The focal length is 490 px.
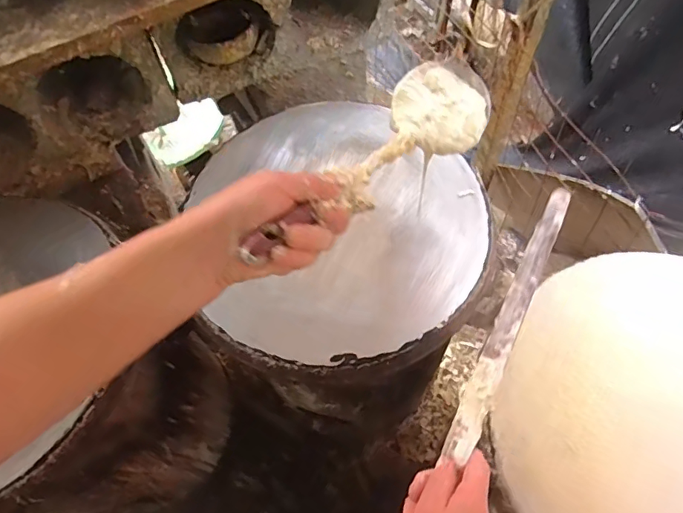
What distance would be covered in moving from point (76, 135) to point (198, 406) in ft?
1.54

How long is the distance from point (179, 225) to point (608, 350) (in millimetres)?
438

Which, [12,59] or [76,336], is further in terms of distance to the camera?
[12,59]

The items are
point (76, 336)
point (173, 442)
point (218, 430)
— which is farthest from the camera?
point (218, 430)

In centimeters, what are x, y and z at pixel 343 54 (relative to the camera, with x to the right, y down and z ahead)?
(0.3, -33.4, 81.0)

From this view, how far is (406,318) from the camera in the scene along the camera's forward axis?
1.750 feet

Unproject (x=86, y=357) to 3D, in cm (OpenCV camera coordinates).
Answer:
(-15.5, 6.2, 29.7)

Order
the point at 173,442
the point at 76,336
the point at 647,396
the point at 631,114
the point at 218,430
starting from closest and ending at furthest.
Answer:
1. the point at 76,336
2. the point at 647,396
3. the point at 173,442
4. the point at 218,430
5. the point at 631,114

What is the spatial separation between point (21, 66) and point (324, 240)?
0.44 meters

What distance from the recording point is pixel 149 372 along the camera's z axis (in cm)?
59.0

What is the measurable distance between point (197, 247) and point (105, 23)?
400 millimetres

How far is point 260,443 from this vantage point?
1250 mm

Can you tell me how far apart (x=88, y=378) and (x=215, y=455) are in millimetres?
631

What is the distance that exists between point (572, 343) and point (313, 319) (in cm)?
27.3

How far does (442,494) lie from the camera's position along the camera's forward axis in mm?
390

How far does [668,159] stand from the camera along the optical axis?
1.14 meters

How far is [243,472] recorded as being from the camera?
4.050 ft

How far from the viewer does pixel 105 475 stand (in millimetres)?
633

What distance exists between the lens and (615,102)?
1216mm

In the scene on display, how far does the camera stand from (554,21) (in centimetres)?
131.4

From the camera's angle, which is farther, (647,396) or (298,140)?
(298,140)

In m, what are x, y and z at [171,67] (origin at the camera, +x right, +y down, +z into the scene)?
(-0.253, -0.282, 0.729)
